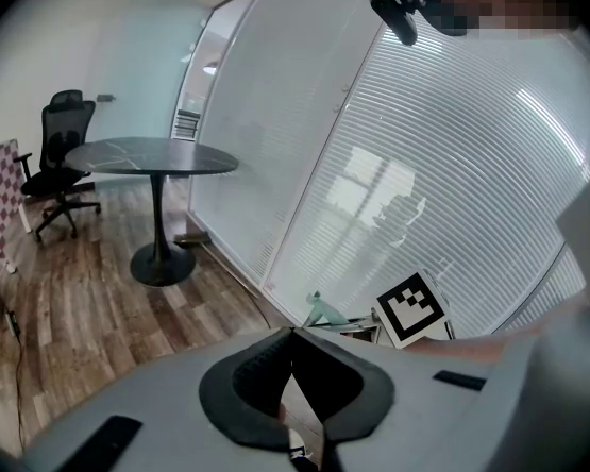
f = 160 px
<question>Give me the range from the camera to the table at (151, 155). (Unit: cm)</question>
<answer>~43.6 centimetres</answer>
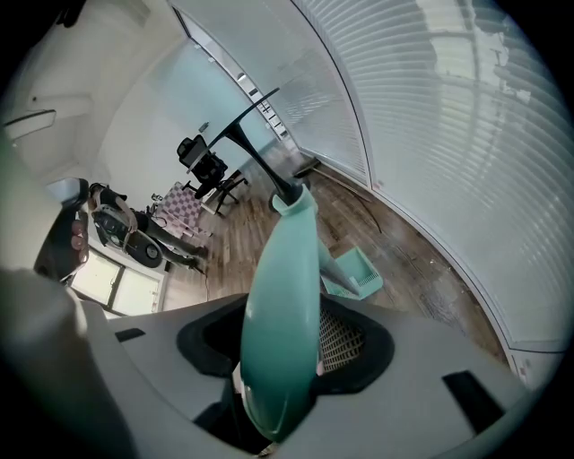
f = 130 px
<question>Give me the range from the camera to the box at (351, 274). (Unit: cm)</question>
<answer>~59.4 centimetres</answer>
